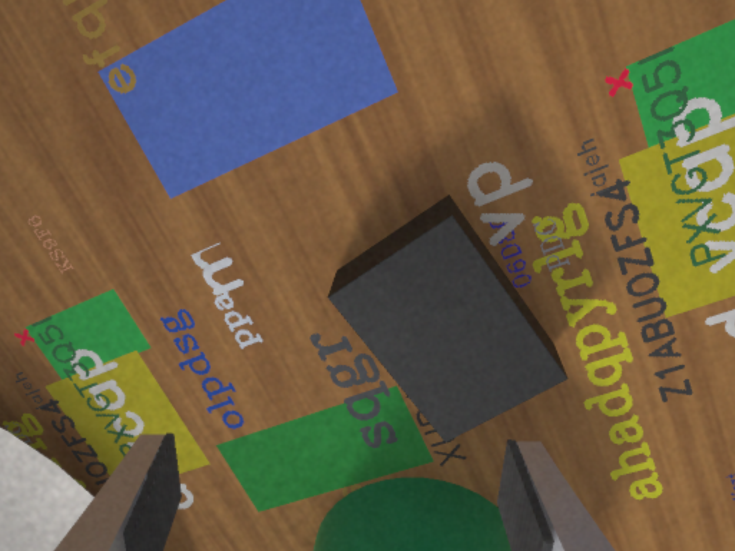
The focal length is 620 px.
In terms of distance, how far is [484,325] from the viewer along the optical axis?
0.662ft

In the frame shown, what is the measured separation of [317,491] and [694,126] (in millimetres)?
199

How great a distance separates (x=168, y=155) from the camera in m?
0.215

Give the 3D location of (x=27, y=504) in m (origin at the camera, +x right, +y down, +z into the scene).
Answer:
(-0.156, 0.105, 0.273)

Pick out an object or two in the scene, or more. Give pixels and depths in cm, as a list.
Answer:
- block (446, 322): 20.3 cm

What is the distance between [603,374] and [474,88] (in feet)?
0.380

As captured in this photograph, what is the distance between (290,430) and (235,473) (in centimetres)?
3.6

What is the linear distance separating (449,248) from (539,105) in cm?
5.4

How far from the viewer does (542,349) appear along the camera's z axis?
20.4 centimetres

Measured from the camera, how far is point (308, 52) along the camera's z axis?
19.9 cm

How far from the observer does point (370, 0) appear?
192mm

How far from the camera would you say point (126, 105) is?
209 mm

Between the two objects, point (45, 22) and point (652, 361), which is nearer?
point (45, 22)

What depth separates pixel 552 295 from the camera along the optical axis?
223 millimetres

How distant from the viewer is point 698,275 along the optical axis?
8.50 inches

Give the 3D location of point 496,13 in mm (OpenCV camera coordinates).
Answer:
(39, -79, 190)
